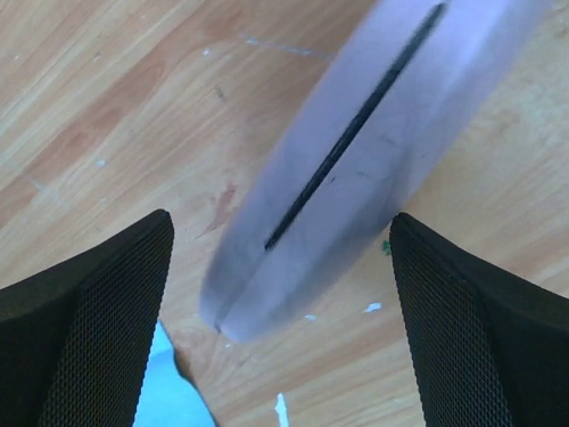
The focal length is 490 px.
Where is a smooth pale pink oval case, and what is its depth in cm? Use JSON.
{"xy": [427, 55], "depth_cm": 11.3}
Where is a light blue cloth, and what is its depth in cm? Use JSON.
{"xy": [173, 408], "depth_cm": 22.5}
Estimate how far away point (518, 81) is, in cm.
16.6
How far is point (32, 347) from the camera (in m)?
0.068
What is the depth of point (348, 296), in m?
0.195
